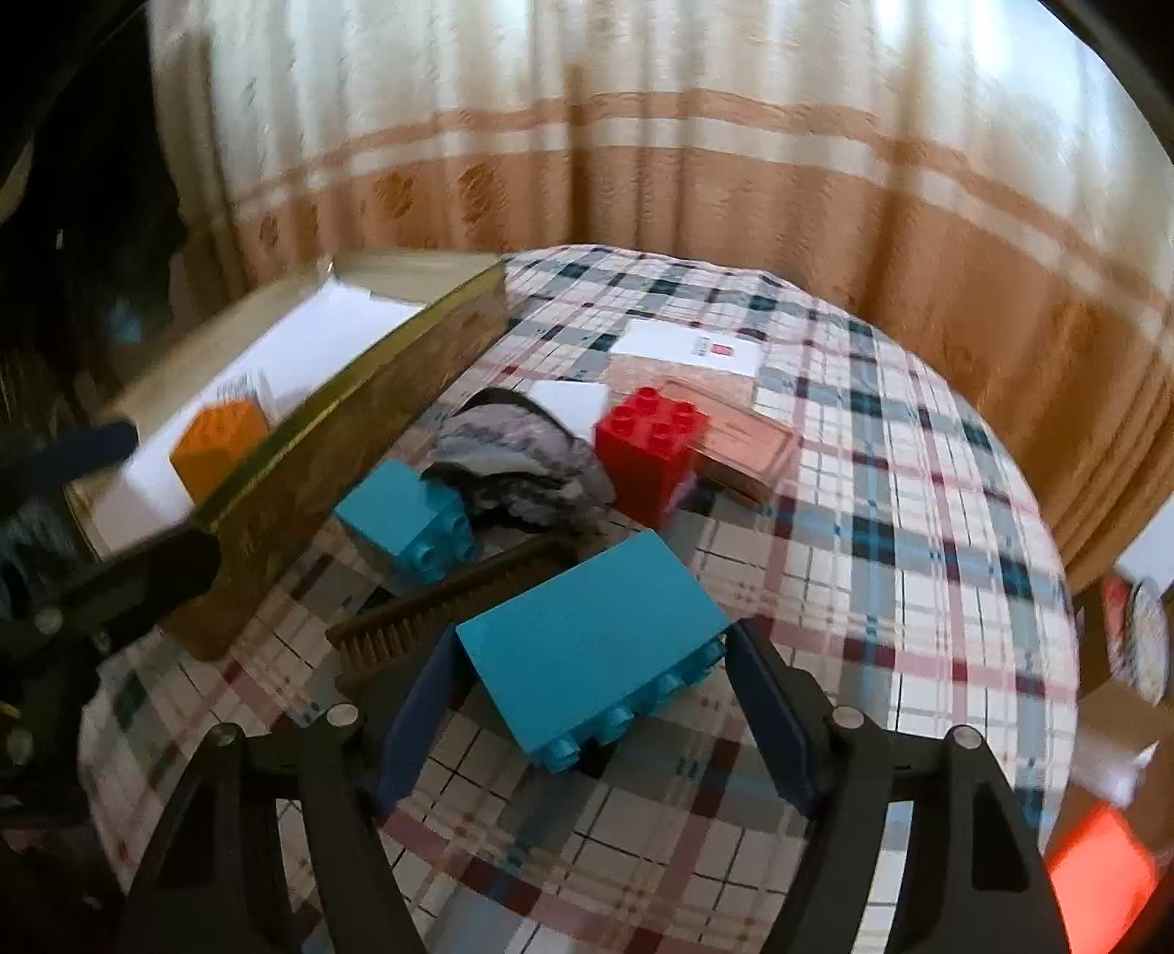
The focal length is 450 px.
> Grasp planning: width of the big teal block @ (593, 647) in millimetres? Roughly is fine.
42
